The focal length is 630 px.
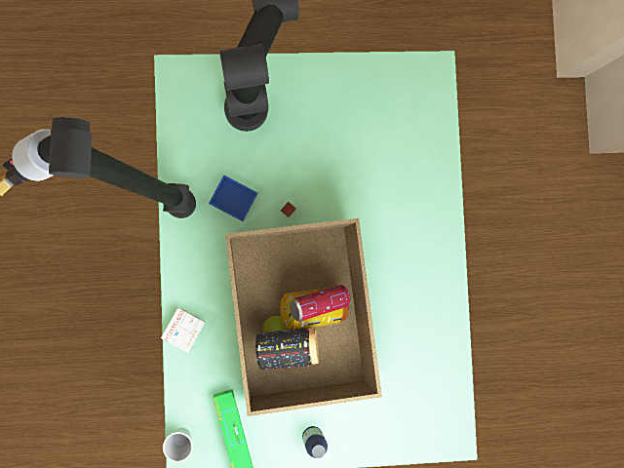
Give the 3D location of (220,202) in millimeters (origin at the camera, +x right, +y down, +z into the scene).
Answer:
(-225, -78, 1549)

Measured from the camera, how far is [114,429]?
233.8cm

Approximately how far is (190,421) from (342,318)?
0.446m

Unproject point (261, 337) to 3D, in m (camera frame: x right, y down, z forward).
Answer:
(-0.112, 0.232, 1.402)

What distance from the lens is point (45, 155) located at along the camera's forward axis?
0.988 meters

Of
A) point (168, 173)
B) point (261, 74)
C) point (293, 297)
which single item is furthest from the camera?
point (168, 173)

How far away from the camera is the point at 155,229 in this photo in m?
2.395

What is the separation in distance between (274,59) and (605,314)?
1778 mm

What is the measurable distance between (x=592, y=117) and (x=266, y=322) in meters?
1.764

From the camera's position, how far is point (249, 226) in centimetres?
155.6

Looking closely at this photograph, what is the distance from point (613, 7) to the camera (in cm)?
219.2

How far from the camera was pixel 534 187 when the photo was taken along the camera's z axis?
2.562 metres

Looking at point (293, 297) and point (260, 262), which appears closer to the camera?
point (293, 297)

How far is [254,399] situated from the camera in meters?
1.492

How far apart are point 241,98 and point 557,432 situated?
1.925 meters

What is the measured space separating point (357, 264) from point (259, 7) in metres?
0.603

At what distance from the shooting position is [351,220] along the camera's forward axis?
1.411 metres

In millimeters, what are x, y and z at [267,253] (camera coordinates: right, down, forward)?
(-110, 49, 1554)

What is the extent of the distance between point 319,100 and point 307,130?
8.1 cm

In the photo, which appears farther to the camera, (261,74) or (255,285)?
(255,285)

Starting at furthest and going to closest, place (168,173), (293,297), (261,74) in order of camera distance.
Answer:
(168,173), (293,297), (261,74)

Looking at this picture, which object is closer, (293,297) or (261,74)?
(261,74)

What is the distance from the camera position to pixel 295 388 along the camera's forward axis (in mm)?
1543
